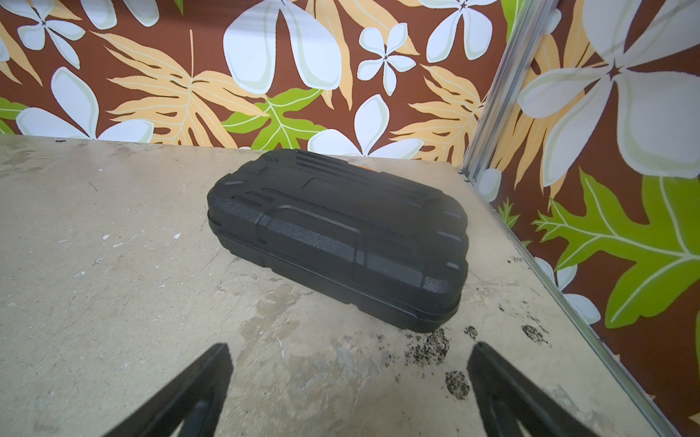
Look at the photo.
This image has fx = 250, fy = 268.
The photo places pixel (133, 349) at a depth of 18.5 centimeters.
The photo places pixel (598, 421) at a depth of 17.7 centimeters.
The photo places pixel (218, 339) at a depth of 19.6 centimeters.
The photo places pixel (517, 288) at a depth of 26.2 centimeters.
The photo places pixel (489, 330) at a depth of 22.2 centimeters.
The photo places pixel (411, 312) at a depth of 18.8 centimeters.
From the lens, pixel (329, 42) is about 38.7 centimeters away.
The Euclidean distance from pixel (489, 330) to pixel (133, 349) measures 29.3 centimeters.
